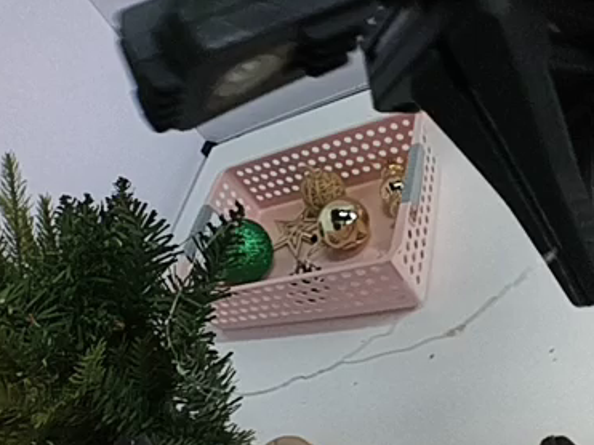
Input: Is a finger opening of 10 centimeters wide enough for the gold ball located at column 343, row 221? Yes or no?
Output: yes
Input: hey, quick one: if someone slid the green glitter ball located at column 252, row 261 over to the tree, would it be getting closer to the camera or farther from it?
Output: closer
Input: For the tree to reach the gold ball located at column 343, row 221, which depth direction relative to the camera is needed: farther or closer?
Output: farther
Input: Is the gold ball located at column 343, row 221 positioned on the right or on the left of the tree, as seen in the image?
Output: right
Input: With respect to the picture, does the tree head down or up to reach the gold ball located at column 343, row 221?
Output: up
